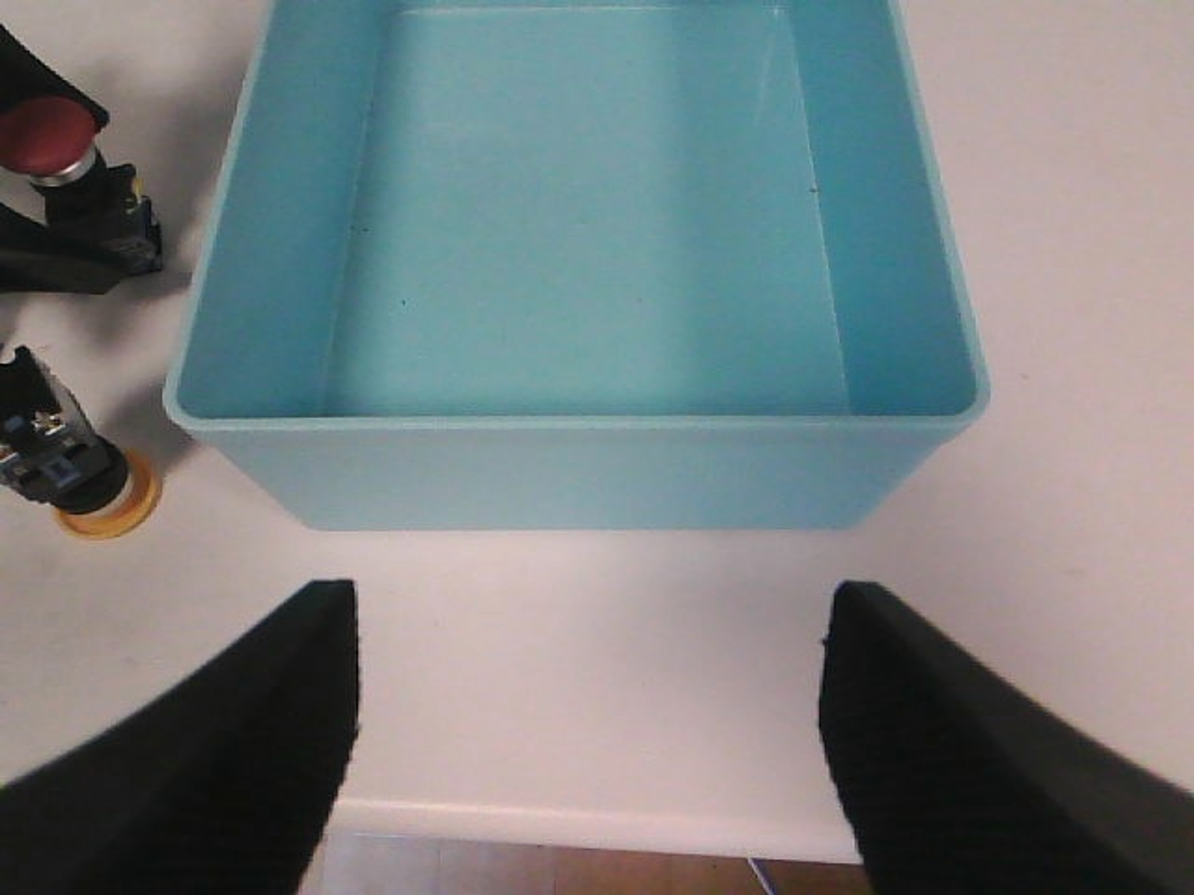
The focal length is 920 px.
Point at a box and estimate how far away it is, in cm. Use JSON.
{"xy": [553, 265], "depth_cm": 41.5}
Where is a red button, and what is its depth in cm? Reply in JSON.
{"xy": [47, 131], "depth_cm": 36.2}
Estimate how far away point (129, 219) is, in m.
0.394
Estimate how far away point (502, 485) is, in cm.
31.8
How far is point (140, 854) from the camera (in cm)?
6.2
